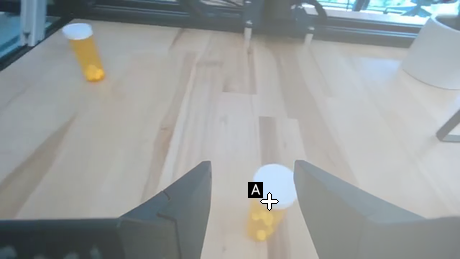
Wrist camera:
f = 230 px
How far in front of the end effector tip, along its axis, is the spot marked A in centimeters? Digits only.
0.7

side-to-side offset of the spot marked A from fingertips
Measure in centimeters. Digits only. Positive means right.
0.8

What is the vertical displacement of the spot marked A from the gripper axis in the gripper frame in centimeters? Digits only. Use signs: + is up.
-2.4

